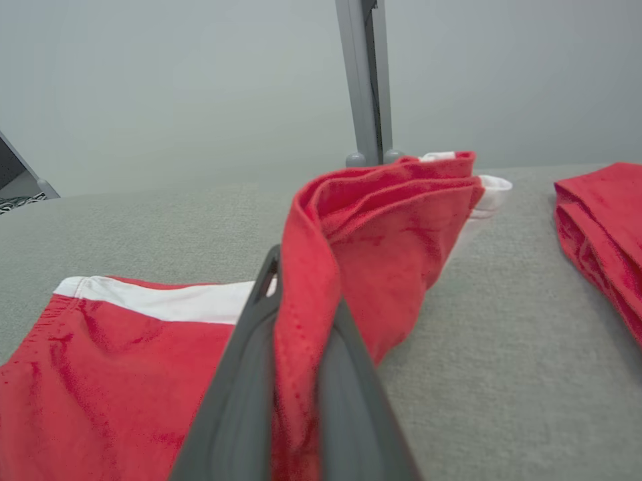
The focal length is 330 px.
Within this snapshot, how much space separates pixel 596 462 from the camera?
13.4cm

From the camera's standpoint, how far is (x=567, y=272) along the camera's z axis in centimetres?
20.4

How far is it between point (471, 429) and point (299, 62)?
54.8 centimetres

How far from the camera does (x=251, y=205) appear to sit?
338mm

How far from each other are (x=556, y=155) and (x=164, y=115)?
28.85 inches

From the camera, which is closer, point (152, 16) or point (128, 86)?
point (152, 16)

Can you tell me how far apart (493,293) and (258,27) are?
0.53 m

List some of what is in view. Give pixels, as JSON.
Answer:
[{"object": "pinched cloth", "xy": [368, 234]}]

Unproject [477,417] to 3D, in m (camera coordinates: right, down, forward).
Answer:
(0.072, 0.081, 0.153)

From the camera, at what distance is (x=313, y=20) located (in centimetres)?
48.6

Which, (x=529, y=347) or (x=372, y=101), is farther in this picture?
(x=372, y=101)

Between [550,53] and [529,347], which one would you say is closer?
[529,347]

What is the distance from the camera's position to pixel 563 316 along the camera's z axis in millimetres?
183

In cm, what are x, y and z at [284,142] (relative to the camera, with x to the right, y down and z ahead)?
(-7.2, -19.5, 64.3)

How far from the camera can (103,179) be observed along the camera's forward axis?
2.828 feet

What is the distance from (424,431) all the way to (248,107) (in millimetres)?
599

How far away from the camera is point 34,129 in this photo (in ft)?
2.62

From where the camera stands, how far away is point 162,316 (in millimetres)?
210
